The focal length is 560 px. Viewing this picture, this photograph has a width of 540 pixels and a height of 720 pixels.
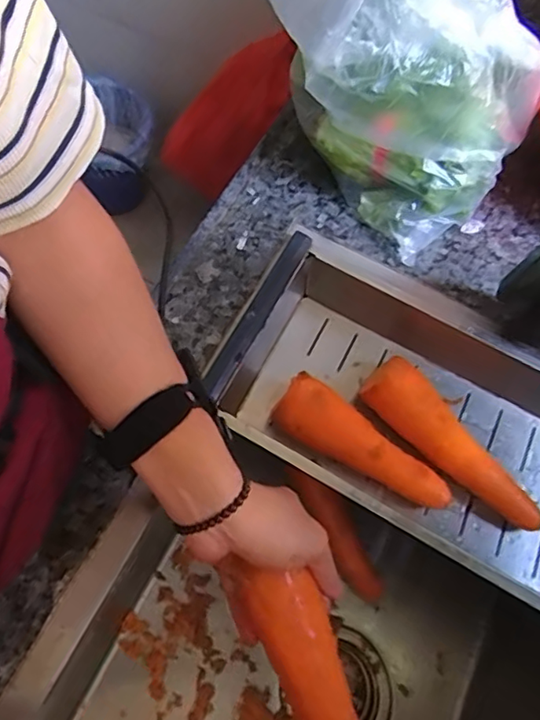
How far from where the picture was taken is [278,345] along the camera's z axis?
571 millimetres

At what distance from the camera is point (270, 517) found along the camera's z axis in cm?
36.1

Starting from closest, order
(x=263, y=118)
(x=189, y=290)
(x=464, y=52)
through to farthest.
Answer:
(x=464, y=52) < (x=189, y=290) < (x=263, y=118)

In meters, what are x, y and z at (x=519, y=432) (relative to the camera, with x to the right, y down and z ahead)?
(0.237, 0.065, 0.571)

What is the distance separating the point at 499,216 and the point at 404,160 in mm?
144

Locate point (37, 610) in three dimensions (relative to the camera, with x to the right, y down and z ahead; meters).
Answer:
(-0.166, 0.175, 0.417)

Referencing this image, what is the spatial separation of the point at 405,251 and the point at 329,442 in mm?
198

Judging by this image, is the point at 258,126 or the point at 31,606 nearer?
the point at 31,606

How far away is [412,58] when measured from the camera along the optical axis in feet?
1.321

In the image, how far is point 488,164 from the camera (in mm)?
495

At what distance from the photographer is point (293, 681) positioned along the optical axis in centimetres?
36.8

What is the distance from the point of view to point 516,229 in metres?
0.584

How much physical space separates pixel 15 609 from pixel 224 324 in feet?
0.881

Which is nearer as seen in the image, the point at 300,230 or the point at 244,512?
the point at 244,512

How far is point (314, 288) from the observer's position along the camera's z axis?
1.893ft

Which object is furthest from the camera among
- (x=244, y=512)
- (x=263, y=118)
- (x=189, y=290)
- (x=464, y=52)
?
(x=263, y=118)

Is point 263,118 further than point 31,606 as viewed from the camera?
Yes

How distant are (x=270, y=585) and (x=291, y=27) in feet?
1.335

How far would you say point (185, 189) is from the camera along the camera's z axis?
4.016ft

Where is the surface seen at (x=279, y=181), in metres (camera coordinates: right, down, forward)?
(0.010, -0.187, 0.571)

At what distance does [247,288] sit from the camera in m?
0.526

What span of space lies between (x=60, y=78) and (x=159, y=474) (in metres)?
0.230

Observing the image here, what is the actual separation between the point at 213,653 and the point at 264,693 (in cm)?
6.0
